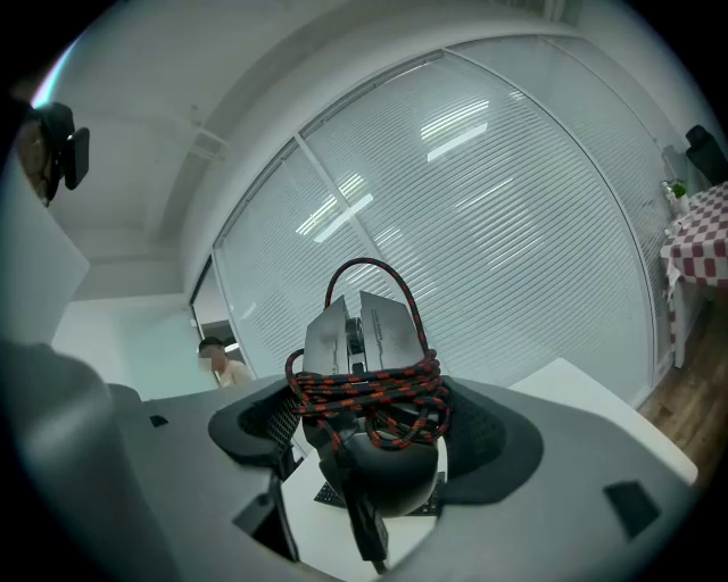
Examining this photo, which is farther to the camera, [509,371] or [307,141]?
[307,141]

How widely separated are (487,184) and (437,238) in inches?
13.27

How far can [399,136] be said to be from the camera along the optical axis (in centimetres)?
68.5

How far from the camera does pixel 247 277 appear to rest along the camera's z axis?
1.06 meters

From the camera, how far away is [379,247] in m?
0.73

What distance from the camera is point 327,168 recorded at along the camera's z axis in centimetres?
82.2

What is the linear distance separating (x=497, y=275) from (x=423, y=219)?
378mm

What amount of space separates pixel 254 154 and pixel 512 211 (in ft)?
5.55

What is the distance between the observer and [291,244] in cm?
91.0

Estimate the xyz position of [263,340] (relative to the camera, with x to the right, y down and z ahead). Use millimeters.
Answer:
(-675, 336, 1020)

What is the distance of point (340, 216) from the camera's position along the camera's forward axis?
31.34 inches

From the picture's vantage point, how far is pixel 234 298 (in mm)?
1129

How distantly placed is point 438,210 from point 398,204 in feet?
0.57

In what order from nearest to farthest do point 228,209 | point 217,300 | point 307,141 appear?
point 307,141 < point 228,209 < point 217,300

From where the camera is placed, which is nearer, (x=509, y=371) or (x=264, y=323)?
(x=509, y=371)

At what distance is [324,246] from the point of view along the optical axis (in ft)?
2.73

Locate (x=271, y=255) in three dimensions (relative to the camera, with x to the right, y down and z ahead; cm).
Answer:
(-57.7, -21.5, 97.1)
